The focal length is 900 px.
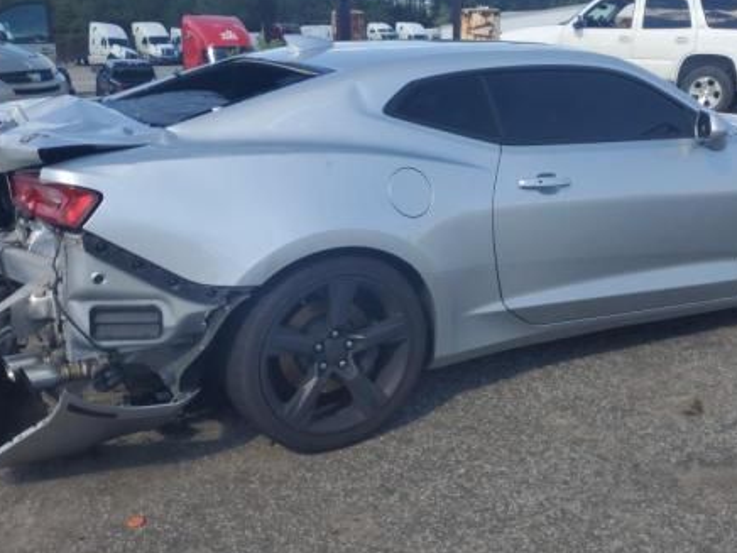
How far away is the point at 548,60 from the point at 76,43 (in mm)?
55417

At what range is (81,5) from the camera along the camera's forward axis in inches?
2632

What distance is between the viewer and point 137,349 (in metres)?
3.09

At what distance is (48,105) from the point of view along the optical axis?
376 cm

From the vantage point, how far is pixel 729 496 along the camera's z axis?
117 inches

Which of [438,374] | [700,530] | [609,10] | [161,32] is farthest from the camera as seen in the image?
[161,32]

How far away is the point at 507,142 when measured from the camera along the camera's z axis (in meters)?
3.66

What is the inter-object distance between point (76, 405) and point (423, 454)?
48.4 inches

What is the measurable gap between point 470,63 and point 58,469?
223 cm

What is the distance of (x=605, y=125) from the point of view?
391cm

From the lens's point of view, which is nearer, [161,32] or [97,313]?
[97,313]

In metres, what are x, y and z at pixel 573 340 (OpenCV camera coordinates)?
(1.01, 0.32, 4.37)

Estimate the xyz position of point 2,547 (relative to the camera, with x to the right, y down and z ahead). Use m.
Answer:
(-1.11, 0.82, 2.88)

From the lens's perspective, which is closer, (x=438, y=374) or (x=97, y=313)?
(x=97, y=313)

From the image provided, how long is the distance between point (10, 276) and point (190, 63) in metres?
14.8

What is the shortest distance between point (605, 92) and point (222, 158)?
5.94 ft

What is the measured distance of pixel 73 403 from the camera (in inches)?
114

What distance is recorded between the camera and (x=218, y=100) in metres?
3.70

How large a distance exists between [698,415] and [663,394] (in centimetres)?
22

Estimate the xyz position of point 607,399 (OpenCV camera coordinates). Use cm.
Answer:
(100, 52, 373)

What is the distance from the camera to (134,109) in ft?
12.5

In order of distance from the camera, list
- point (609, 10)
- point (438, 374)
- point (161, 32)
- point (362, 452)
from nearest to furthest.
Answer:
point (362, 452), point (438, 374), point (609, 10), point (161, 32)

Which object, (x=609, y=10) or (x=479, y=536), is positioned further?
(x=609, y=10)
